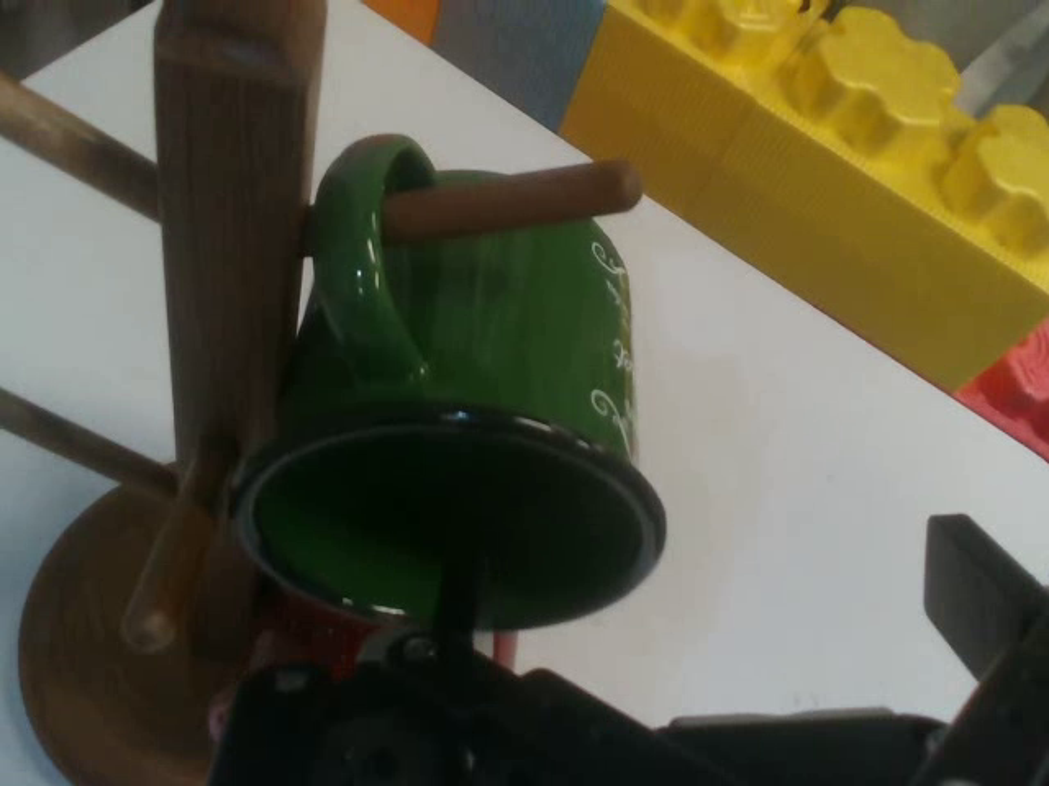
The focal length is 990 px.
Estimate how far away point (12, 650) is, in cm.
37.4
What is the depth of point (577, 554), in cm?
23.1
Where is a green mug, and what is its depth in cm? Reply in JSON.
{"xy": [456, 413], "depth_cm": 17.8}
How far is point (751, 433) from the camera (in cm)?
52.6
